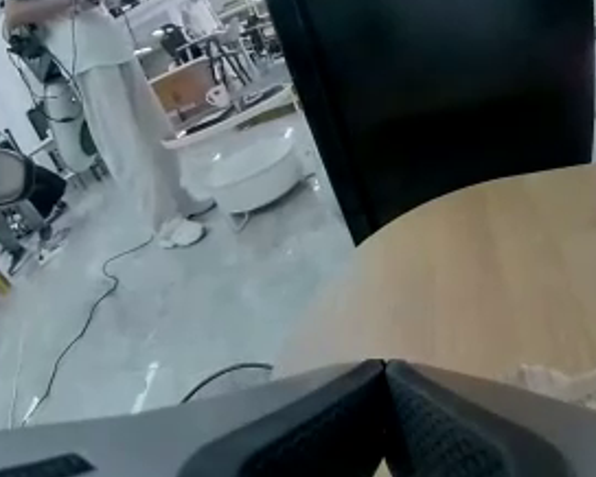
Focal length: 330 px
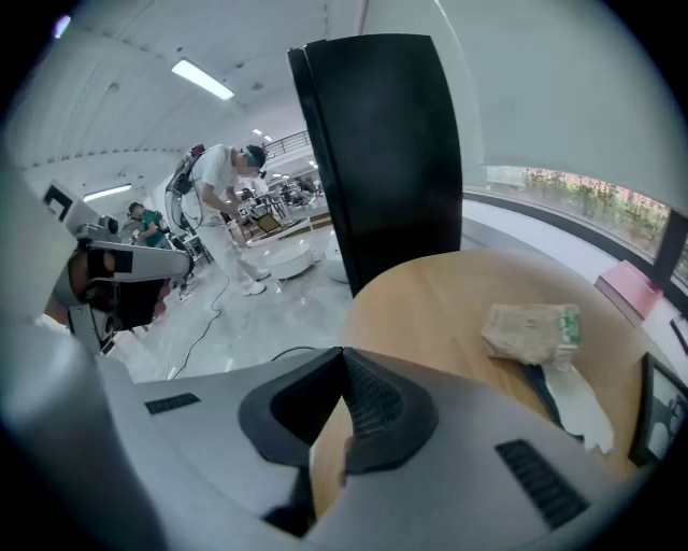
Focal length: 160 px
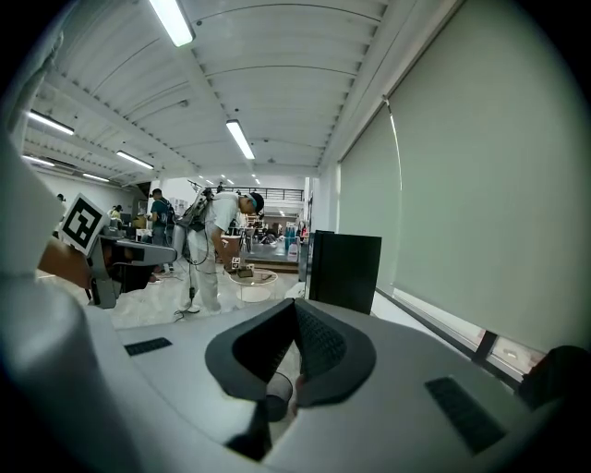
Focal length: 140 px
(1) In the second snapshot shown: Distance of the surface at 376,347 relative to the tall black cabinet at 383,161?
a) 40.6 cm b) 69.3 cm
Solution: a
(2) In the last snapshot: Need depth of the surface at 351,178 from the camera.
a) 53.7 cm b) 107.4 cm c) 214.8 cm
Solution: c
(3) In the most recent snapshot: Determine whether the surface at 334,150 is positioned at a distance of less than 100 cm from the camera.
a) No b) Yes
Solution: a
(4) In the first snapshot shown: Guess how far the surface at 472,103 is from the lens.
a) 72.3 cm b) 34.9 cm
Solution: b
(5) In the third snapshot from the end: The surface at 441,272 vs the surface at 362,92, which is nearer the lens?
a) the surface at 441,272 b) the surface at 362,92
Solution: a
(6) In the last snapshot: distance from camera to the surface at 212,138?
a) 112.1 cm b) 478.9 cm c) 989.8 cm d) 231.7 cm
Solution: d
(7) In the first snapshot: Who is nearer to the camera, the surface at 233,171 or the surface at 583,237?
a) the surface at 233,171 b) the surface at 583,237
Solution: b
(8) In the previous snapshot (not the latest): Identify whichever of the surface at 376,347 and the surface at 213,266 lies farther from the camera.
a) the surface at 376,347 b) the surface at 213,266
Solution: b
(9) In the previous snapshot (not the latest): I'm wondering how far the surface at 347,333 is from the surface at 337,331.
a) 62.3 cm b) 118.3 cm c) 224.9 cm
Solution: a
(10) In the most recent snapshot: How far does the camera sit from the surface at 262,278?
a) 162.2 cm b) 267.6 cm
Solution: a
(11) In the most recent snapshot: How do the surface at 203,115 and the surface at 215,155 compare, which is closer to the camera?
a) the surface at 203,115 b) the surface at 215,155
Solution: a
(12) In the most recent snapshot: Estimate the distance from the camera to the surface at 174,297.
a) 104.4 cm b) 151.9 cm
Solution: b
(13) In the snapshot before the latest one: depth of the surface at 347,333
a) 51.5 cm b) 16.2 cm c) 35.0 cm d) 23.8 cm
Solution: d
